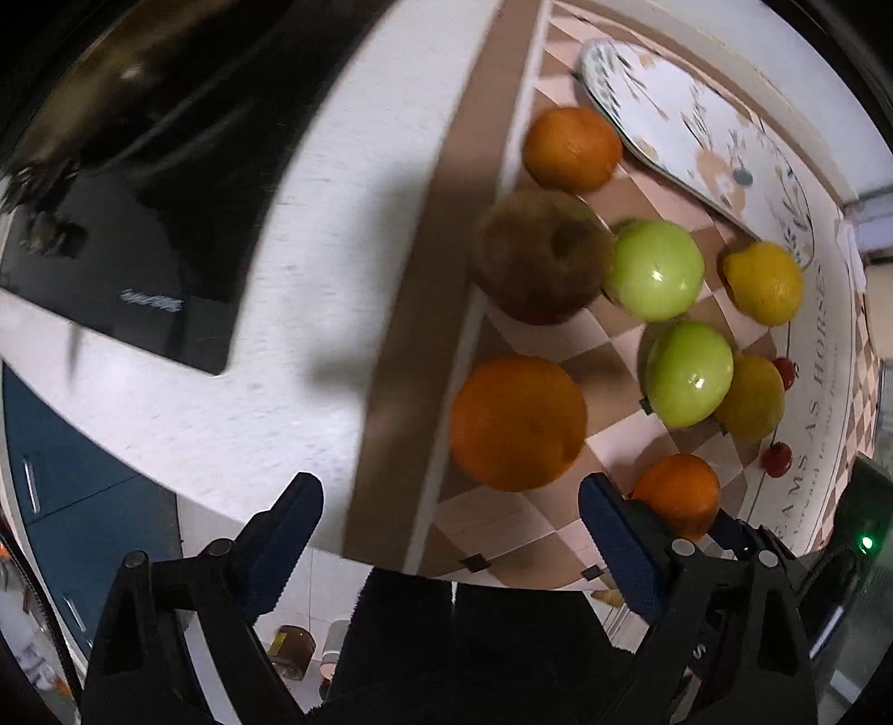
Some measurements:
The breadth of the large orange at pixel 519,411 is about 0.062 m.
Out of the patterned plate at pixel 662,134 and the large orange at pixel 519,411, the one further from the camera is the patterned plate.
Measured in 3D, the distance from the patterned plate at pixel 662,134 to the large orange at pixel 519,411 is 0.239 m.
